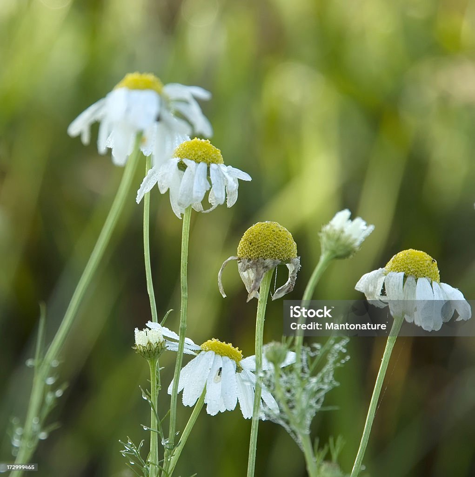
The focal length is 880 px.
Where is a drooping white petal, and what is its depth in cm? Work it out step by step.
Position in the image: (214, 386)
Edges: (212, 415), (217, 354)
Apparent size = √((217 − 212)² + (415 − 354)²) = 61 px
Real size ≈ 1.1 cm
Distance from the camera = focal length × real size ÷ apparent size = 880 × 1.1 ÷ 61 = 15.9 cm
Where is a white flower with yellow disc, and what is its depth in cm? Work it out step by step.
Position in the image: (224, 378)
Edges: (181, 371), (270, 392)
Apparent size = √((270 − 181)² + (392 − 371)²) = 91 px
Real size ≈ 1.7 cm
Distance from the camera = focal length × real size ÷ apparent size = 880 × 1.7 ÷ 91 = 16.4 cm
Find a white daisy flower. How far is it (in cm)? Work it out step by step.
Position in the image: (142, 115)
Edges: (67, 131), (209, 97)
Apparent size = √((209 − 67)² + (131 − 97)²) = 146 px
Real size ≈ 2.3 cm
Distance from the camera = focal length × real size ÷ apparent size = 880 × 2.3 ÷ 146 = 13.9 cm
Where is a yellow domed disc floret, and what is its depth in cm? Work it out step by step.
Position in the image: (267, 242)
Edges: (239, 241), (296, 244)
Apparent size = √((296 − 239)² + (244 − 241)²) = 57 px
Real size ≈ 1.0 cm
Distance from the camera = focal length × real size ÷ apparent size = 880 × 1.0 ÷ 57 = 15.4 cm
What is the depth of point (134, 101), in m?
0.137
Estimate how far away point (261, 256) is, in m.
0.157
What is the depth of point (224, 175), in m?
0.166
